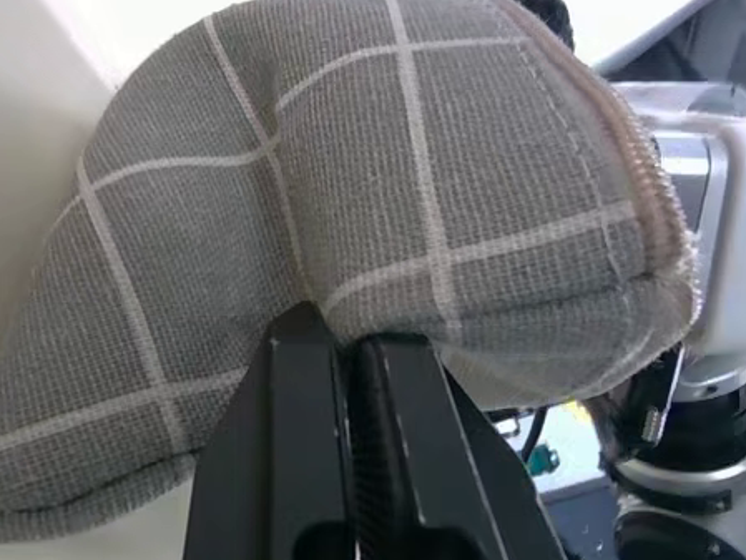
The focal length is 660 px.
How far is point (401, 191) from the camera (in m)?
0.09
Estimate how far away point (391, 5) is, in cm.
11.4
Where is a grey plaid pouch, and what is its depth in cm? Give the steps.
Location: (399, 158)
Opposite edges: (25, 302), (645, 138)
Apparent span = √((645 − 25)² + (302 − 138)²) = 641 px
Actual span ≈ 9.3 cm
Distance from the camera = focal length × actual span / apparent span = 660 × 9.3 / 641 = 9.6 cm
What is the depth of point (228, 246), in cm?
10.4
